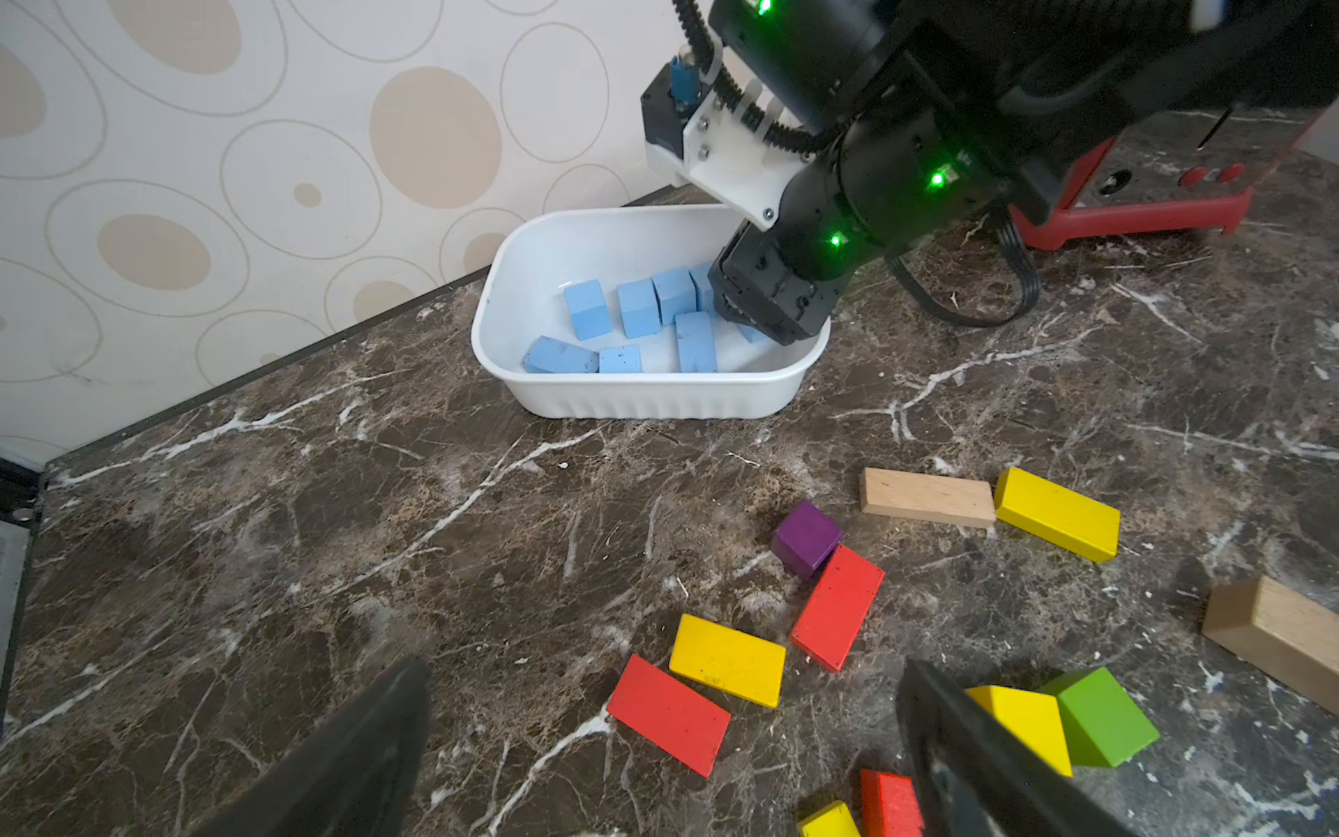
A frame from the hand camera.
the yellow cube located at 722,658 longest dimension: 59mm.
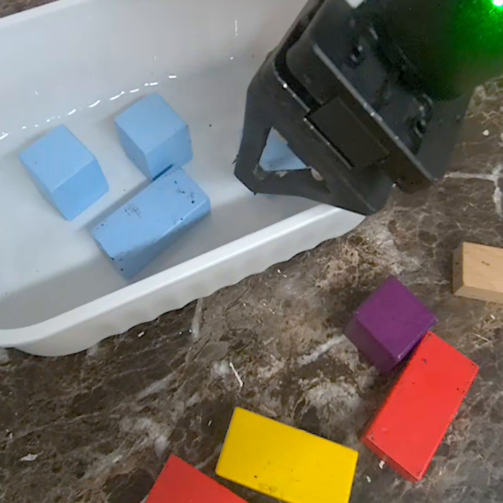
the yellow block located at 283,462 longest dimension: 59mm.
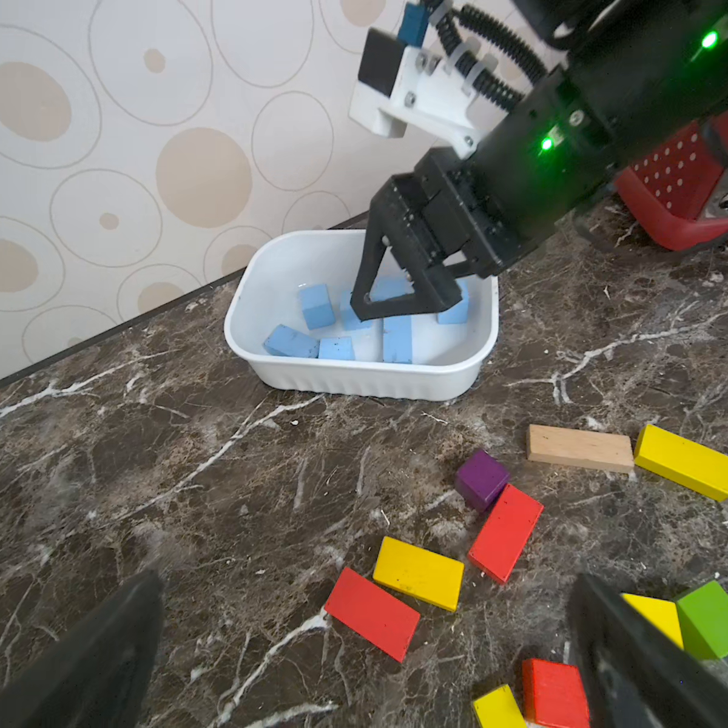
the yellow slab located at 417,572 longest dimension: 60mm.
